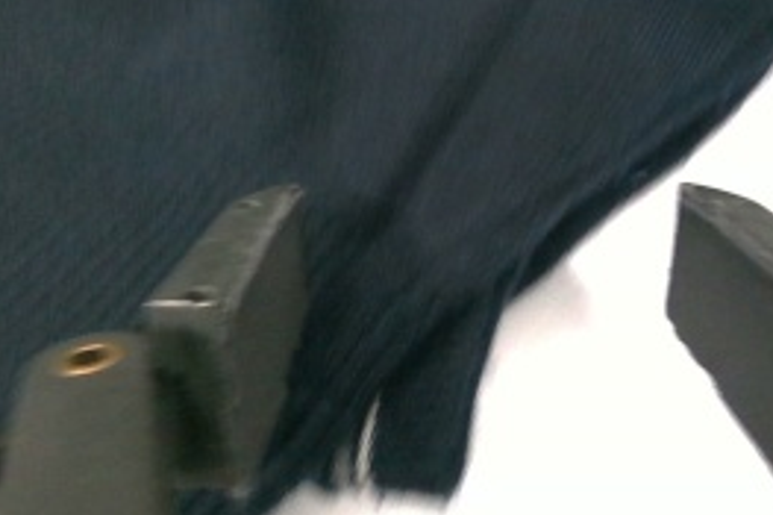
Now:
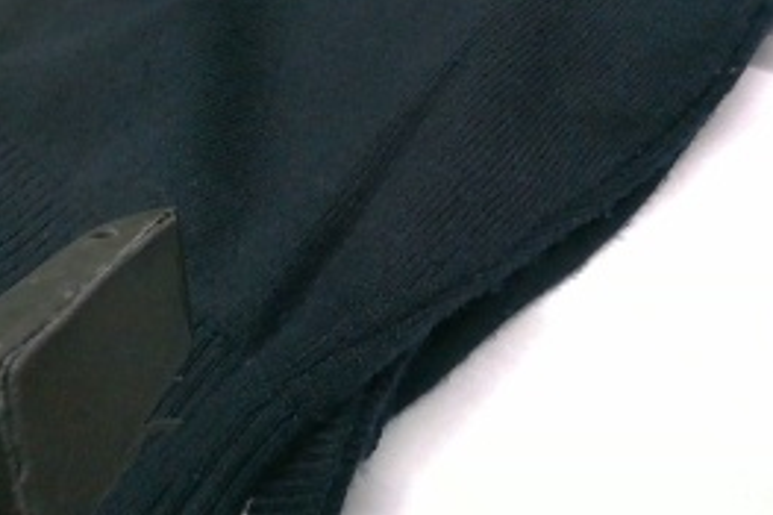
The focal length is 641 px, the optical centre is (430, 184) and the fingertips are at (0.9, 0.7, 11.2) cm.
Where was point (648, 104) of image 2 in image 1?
out of view
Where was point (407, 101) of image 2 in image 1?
out of view
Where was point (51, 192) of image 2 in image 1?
[110, 74]
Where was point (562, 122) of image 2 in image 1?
out of view
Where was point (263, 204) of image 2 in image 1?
[356, 87]
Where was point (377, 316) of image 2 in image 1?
[509, 201]
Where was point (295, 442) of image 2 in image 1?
[435, 331]
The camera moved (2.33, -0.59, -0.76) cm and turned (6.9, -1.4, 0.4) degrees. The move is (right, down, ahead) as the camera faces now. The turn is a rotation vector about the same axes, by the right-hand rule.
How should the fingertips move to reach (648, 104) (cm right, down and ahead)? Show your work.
Same point in image 1: out of view, so can't triangulate
Depth ≈ 15.0 cm
Right of the camera = (x - centre x) · depth / focal length = (648 - 430) · 15.0 / 641 = 5.1 cm
Down from the camera = (y - centre y) · depth / focal length = (104 - 184) · 15.0 / 641 = -1.9 cm
Offset = (right, down, depth) - fingertips = (5.1, -1.9, 15.0) - (0.9, 0.7, 11.2) = (4.2, -2.6, 3.8) cm
Between the fingers? no
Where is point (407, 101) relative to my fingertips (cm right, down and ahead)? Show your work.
Same point in image 1: out of view, so can't triangulate
Depth ≈ 16.0 cm
Right of the camera = (x - centre x) · depth / focal length = (407 - 430) · 16.0 / 641 = -0.6 cm
Down from the camera = (y - centre y) · depth / focal length = (101 - 184) · 16.0 / 641 = -2.1 cm
Offset = (right, down, depth) - fingertips = (-0.6, -2.1, 16.0) - (0.9, 0.7, 11.2) = (-1.5, -2.8, 4.8) cm
Between the fingers? no
